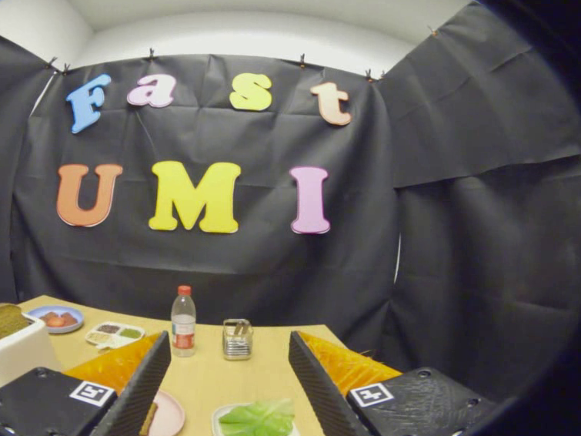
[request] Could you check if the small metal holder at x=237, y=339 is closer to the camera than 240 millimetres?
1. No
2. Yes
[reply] 1
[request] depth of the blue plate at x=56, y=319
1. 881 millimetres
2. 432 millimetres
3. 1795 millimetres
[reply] 2
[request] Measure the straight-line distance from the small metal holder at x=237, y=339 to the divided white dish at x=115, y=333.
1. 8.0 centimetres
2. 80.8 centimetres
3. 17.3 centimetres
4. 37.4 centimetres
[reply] 4
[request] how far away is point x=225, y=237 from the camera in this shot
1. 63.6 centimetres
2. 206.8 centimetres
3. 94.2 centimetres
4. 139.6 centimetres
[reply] 3
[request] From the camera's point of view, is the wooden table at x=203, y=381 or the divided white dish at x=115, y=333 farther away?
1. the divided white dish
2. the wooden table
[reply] 1
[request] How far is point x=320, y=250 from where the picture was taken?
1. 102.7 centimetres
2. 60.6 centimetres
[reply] 1
